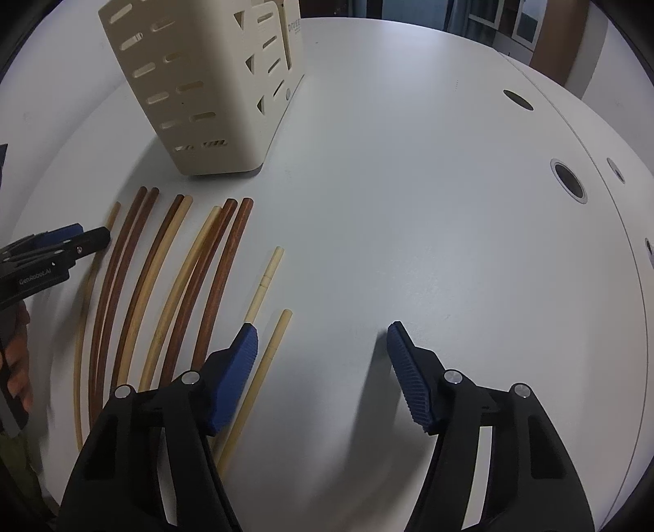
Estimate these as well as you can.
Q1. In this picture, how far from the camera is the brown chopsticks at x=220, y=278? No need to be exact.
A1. Approximately 14 centimeters.

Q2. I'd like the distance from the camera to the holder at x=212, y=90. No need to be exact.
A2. Approximately 10 centimeters.

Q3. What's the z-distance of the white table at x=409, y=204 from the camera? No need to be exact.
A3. Approximately 16 centimeters.

